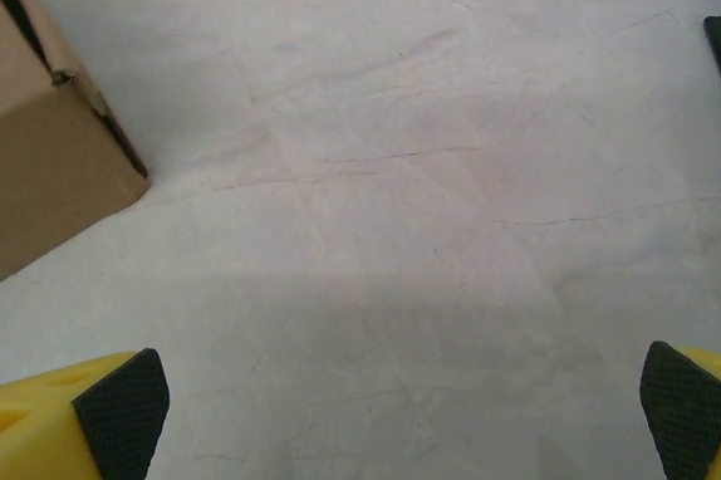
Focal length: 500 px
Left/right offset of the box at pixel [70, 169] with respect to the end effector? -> left 10.5 cm
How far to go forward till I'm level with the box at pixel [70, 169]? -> 7.4 cm
